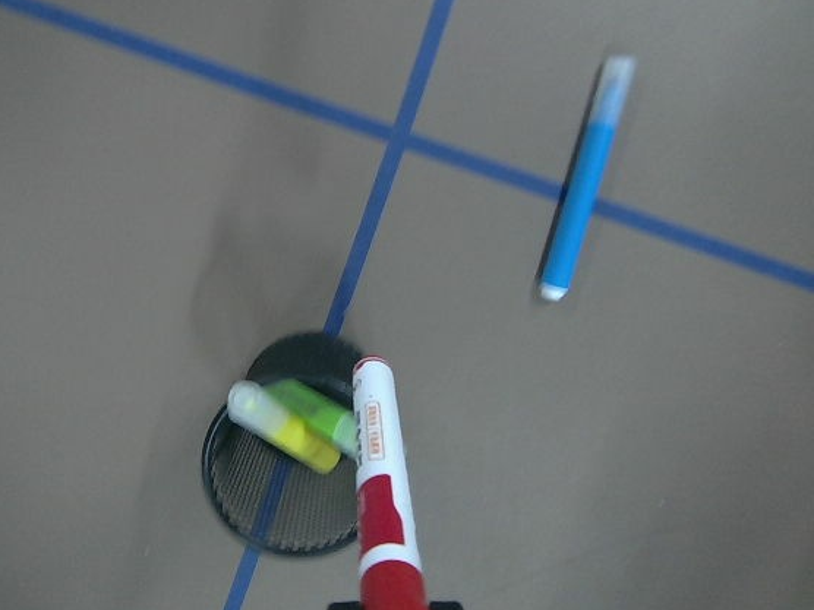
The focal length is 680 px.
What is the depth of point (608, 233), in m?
0.392
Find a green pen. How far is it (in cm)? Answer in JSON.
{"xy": [327, 420], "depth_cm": 32.2}
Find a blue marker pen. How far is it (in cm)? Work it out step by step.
Pixel: (617, 73)
Edges: (549, 300), (622, 55)
Span in pixels = sqrt((622 - 549)^2 + (300 - 55)^2) = 256 px
Real span ≈ 14.0 cm
Distance = focal length * real span / span in pixels = 680 * 14.0 / 256 = 37.2 cm
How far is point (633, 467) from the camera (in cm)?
41.3
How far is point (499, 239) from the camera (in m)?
0.393
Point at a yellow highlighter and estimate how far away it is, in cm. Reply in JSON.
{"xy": [255, 410], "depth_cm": 30.0}
